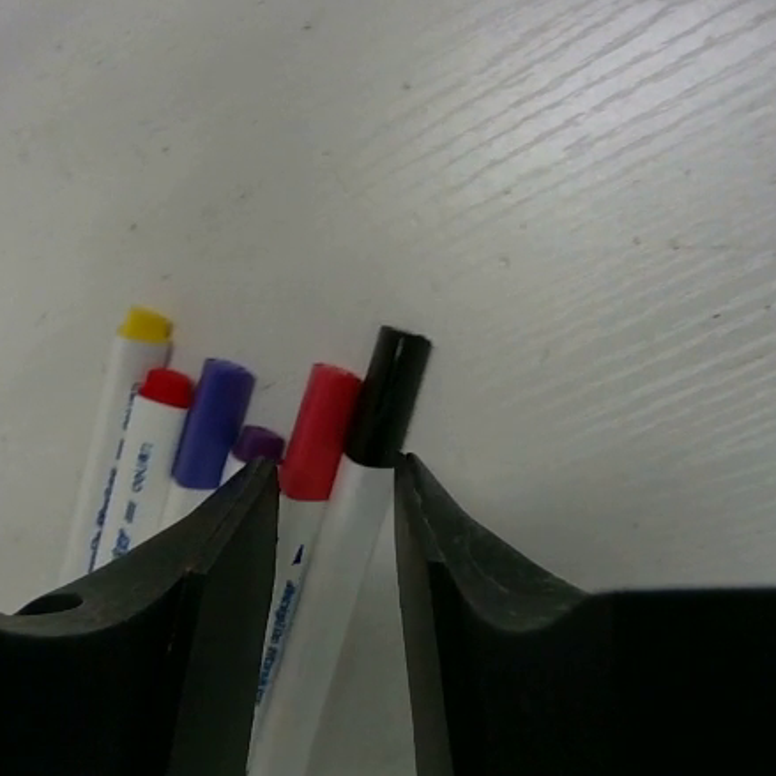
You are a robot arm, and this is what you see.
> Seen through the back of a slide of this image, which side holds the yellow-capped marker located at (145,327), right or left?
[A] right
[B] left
[A]
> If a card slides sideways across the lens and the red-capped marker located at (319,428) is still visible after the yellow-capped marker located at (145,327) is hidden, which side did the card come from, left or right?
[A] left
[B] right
[A]
